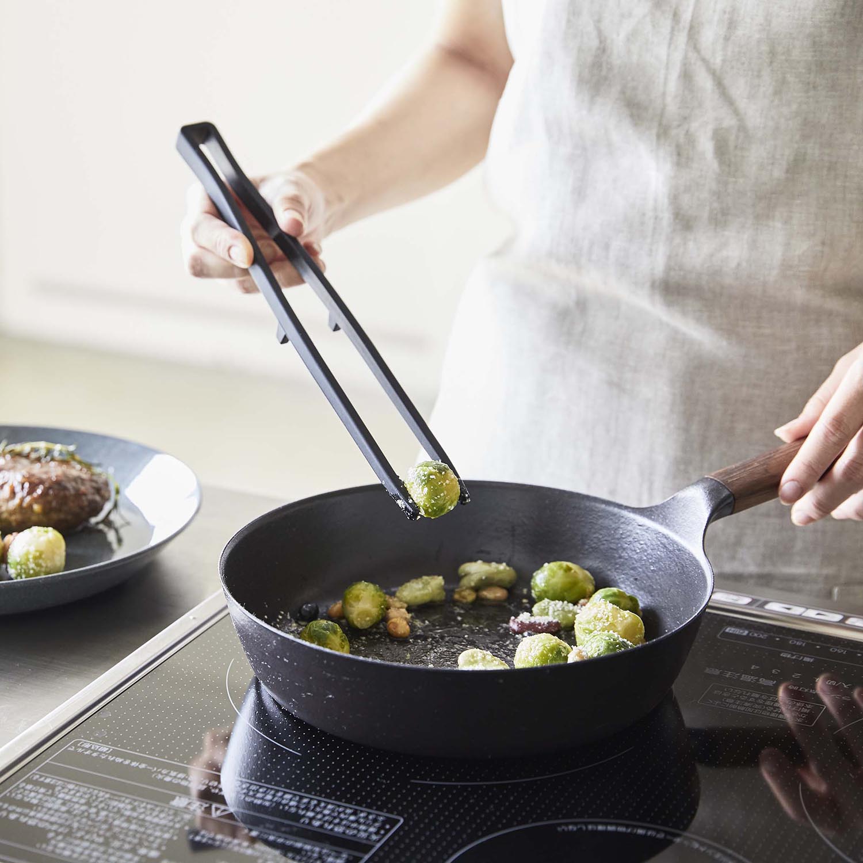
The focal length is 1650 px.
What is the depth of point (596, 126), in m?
1.013
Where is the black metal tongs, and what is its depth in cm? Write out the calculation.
Pixel: (287, 316)
Opposite edges: (187, 126), (464, 502)
Apparent span = sqrt((464 - 187)^2 + (502 - 126)^2) = 467 px
Physical span ≈ 24.1 cm
Distance = focal length * physical span / apparent span = 1650 * 24.1 / 467 = 85.1 cm
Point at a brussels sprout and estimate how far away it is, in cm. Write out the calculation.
Pixel: (562, 581)
Opposite edges: (531, 581), (595, 585)
Apparent span = sqrt((595 - 531)^2 + (585 - 581)^2) = 64 px
Physical span ≈ 3.4 cm
Distance = focal length * physical span / apparent span = 1650 * 3.4 / 64 = 87.7 cm
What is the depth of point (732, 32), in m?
0.965
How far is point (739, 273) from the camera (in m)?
0.983
